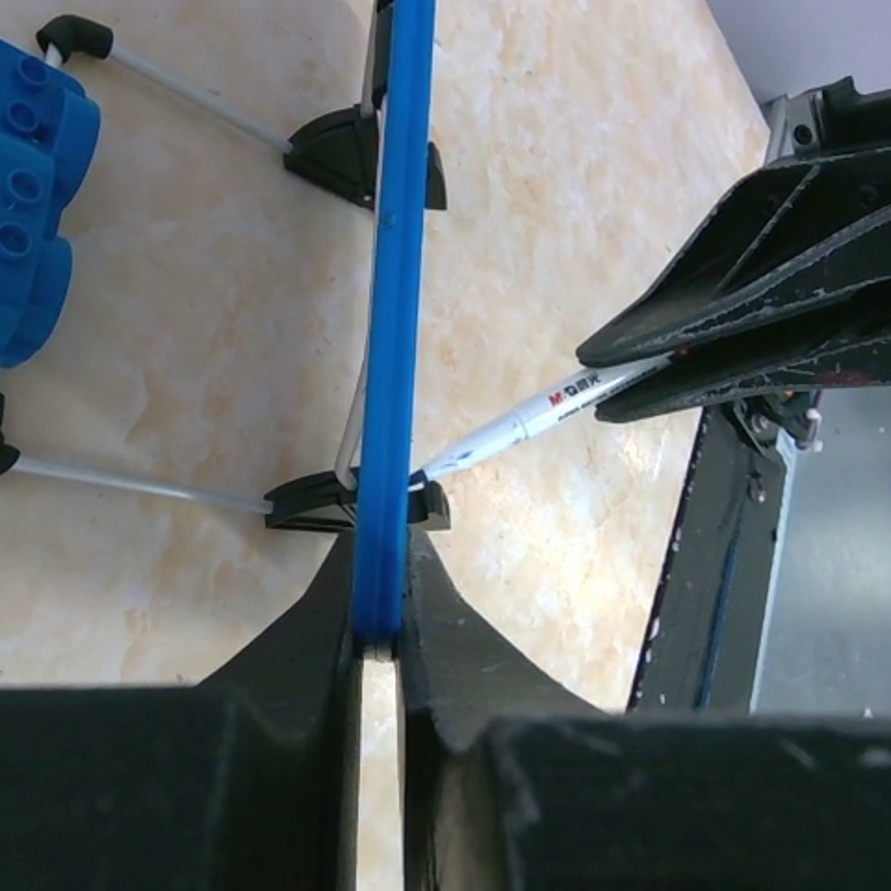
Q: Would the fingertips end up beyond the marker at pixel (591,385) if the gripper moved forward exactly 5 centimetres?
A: No
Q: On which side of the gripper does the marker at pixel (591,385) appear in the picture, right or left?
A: right
